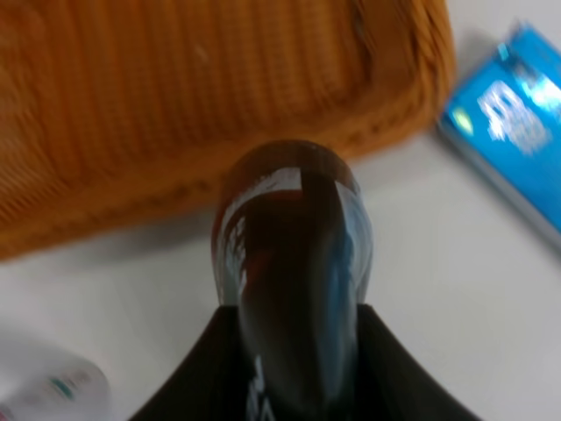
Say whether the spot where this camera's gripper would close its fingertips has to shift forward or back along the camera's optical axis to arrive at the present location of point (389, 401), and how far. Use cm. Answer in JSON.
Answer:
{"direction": "back", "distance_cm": 3.9}

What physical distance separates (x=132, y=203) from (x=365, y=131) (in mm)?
115

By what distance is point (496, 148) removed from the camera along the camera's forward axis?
0.245m

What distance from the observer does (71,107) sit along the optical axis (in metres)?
0.355

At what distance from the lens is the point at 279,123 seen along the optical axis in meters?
0.313

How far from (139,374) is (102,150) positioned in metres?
0.154

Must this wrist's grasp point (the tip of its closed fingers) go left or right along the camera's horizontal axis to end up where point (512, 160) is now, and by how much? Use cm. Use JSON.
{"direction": "right", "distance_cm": 10.2}

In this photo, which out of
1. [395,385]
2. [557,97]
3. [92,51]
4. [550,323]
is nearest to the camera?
[395,385]

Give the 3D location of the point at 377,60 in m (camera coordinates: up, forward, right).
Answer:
(0.079, 0.274, 0.051)

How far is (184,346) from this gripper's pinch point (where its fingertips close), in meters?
0.249

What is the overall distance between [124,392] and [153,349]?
0.129ft

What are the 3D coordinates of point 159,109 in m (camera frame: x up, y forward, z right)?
(0.067, 0.339, -0.076)

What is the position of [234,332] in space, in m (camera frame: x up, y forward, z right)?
(-0.023, 0.101, -0.008)

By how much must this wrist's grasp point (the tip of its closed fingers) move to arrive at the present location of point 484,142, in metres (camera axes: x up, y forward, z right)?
(0.064, 0.127, 0.091)

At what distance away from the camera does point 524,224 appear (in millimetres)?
286

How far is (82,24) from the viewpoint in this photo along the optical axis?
0.351 meters

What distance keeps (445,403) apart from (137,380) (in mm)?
322

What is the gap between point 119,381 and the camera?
36.9cm

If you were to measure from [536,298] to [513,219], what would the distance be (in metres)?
0.044

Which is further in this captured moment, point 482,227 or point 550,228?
point 482,227

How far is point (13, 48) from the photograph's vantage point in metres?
0.362

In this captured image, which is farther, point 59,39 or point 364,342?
point 59,39

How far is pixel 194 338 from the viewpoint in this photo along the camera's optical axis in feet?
1.150

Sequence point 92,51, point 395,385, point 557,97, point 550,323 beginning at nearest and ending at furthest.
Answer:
point 395,385 < point 557,97 < point 550,323 < point 92,51

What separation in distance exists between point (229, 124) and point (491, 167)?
0.505 ft

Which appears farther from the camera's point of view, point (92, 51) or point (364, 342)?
point (92, 51)

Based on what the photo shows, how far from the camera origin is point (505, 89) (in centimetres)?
24.3
